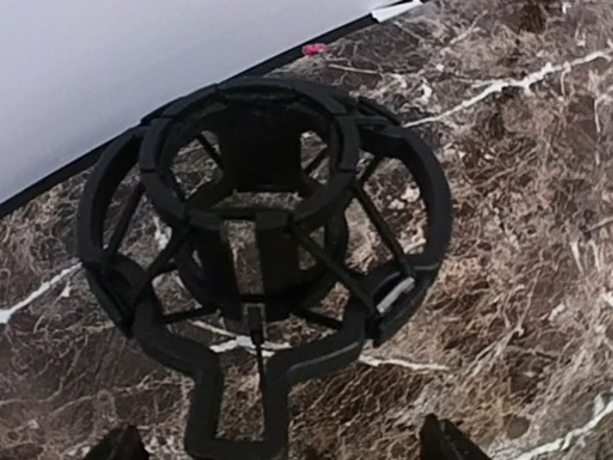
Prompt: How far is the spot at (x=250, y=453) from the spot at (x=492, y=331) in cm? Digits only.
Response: 24.0

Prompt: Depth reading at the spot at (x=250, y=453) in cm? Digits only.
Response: 8.0

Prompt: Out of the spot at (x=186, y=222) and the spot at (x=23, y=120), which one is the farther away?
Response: spot at (x=23, y=120)

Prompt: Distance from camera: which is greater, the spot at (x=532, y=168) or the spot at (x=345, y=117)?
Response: spot at (x=532, y=168)

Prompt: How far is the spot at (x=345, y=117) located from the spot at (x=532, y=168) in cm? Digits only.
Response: 27.9

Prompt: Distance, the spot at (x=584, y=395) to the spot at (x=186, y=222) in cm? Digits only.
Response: 27.5

